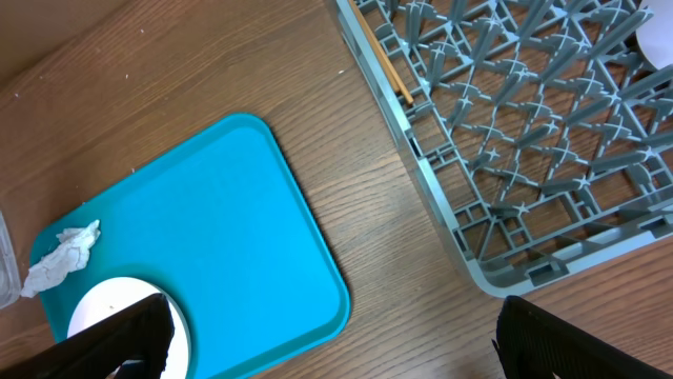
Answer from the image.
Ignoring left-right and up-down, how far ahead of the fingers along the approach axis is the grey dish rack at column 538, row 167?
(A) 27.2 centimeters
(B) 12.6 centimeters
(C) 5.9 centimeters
(A)
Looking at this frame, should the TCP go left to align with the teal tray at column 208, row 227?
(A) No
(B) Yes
(B)
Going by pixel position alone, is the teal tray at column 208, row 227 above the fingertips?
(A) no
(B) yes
(B)
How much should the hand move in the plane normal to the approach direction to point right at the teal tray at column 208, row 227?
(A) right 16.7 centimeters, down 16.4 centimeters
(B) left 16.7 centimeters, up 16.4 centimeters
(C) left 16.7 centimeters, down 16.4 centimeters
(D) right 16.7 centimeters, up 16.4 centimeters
(C)
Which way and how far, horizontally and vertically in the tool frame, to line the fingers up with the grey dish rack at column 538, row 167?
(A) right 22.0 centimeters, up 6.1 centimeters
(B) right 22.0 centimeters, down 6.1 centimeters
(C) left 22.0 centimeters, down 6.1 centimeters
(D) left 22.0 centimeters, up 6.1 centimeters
(B)
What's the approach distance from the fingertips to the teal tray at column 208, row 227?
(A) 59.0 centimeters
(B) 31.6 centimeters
(B)
